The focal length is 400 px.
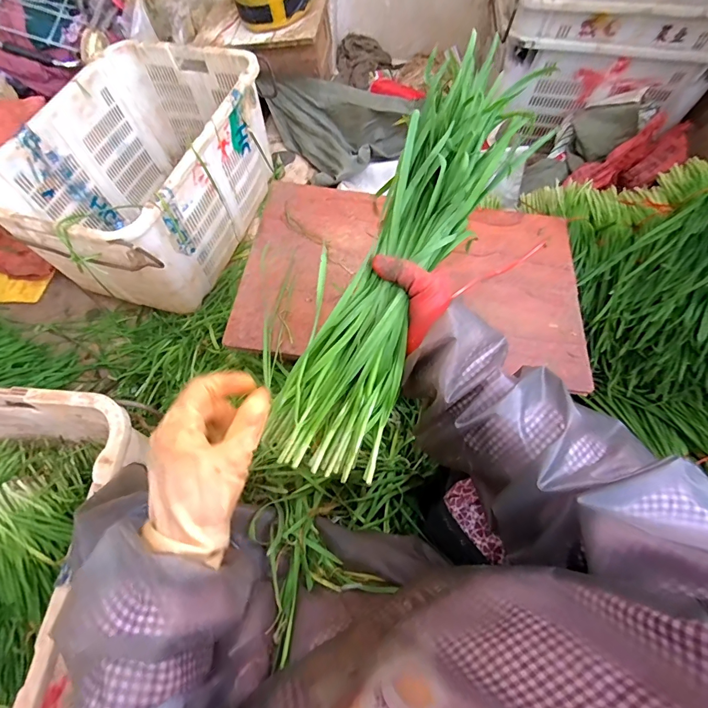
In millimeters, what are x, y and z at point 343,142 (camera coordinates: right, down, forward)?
(-35, -719, 1351)

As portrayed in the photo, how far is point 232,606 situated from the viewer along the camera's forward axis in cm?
27.6

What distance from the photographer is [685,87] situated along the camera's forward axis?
1227 mm

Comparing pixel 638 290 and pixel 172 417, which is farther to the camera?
pixel 638 290

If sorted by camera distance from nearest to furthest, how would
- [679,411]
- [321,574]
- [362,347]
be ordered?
[362,347], [321,574], [679,411]

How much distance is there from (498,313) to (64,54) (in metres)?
1.548

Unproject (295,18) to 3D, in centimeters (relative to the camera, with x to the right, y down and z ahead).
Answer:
(-18.2, -104.7, 123.9)

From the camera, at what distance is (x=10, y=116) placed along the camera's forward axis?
122.2 centimetres

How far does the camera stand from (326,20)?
55.79 inches

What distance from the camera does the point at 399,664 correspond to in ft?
0.834

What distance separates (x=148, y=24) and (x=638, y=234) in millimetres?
1683

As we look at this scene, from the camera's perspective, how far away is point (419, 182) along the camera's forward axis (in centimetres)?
38.1

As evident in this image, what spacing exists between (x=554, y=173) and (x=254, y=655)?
1459mm

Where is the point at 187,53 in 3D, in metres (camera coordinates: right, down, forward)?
(-0.474, -0.856, 1.131)

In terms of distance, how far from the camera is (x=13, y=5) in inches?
48.72

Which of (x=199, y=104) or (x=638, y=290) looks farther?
(x=199, y=104)

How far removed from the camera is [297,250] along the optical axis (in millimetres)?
724

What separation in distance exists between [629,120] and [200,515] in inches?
59.53

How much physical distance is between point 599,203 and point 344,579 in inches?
41.95

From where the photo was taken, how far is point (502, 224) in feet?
2.642

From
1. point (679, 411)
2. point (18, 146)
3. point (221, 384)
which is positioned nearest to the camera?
point (221, 384)

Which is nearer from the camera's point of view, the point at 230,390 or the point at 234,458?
the point at 234,458

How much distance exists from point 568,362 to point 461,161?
0.442 metres
